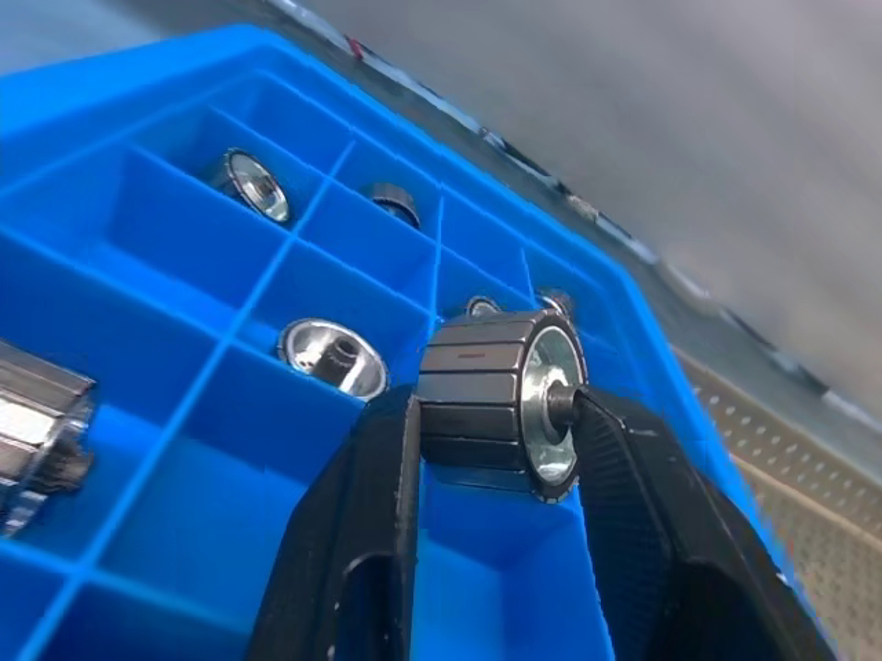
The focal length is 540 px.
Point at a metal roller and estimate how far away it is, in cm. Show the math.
Pixel: (488, 368)
Edge pixels: (491, 486), (508, 312)
Apparent span = sqrt((508 - 491)**2 + (486 - 312)**2) = 175 px
Actual span ~ 3.2 cm
Depth = focal length * actual span / apparent span = 540 * 3.2 / 175 = 9.9 cm
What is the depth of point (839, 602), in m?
0.298
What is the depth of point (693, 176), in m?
0.562
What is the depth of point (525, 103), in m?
0.547
